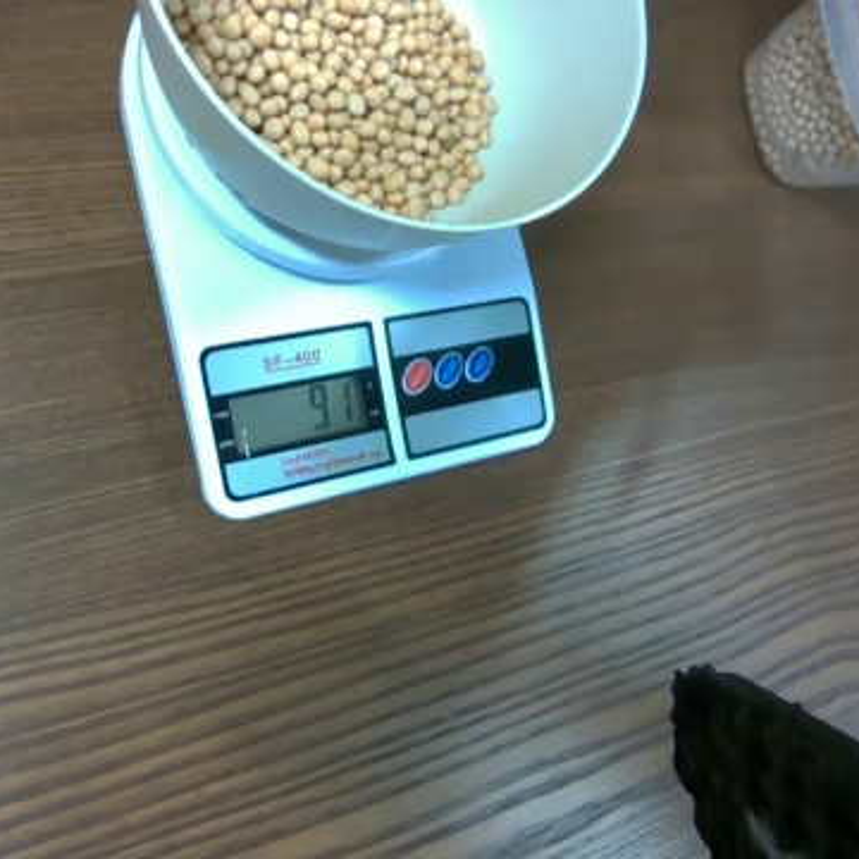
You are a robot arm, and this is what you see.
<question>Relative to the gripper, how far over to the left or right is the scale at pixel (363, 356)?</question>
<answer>Centering the tool tip on the scale calls for a sideways translation of 1.0 cm right.</answer>
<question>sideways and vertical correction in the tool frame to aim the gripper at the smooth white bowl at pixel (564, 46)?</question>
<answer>To line the gripper up with the smooth white bowl at pixel (564, 46) in its own frame, it should move 8.2 cm right and 7.5 cm up.</answer>
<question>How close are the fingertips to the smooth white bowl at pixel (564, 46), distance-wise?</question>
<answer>The smooth white bowl is located 26.4 cm from the end effector's fingertips.</answer>
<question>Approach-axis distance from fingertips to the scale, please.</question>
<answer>Looking down the gripper's axis, the fingertips are behind the scale by 20.5 cm.</answer>
